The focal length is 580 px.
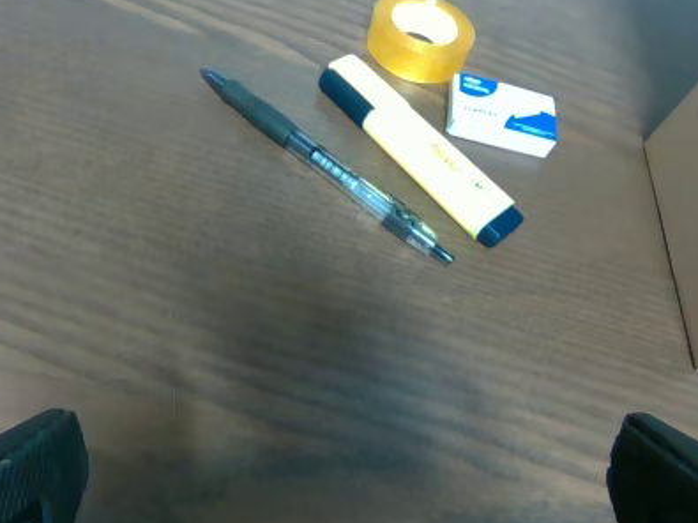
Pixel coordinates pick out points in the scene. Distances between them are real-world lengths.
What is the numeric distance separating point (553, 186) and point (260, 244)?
14.9 cm

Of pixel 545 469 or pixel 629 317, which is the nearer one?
pixel 545 469

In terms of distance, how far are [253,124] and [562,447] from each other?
0.185 m

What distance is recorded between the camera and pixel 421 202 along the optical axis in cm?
25.6

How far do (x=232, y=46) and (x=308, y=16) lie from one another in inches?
2.01

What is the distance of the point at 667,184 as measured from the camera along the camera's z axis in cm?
28.3

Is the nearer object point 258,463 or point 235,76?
point 258,463

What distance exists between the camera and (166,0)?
290 mm

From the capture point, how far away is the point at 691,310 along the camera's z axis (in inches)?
9.87

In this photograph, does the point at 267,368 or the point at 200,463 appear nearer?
the point at 200,463

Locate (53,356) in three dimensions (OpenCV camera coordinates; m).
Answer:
(-0.098, 0.031, 0.191)

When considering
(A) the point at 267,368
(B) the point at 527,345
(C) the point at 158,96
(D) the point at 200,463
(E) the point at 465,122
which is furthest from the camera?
(E) the point at 465,122

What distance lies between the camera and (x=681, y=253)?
0.263 m

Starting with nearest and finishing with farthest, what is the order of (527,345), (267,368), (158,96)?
(267,368), (527,345), (158,96)

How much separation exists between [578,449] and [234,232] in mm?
155

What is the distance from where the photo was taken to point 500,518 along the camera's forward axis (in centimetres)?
19.5

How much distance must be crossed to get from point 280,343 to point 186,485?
0.056m

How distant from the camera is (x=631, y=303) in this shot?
25.4 centimetres

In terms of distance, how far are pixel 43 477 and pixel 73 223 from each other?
14.9 centimetres

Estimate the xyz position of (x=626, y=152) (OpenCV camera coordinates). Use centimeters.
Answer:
(14.9, -5.9, 30.7)

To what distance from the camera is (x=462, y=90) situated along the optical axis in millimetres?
279

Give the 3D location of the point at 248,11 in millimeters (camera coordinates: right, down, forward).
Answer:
(-54, -133, 300)

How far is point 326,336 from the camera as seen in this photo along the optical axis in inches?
8.47
